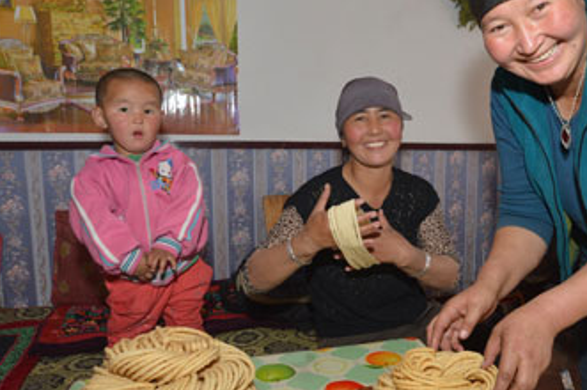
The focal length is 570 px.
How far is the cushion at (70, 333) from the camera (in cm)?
248.0
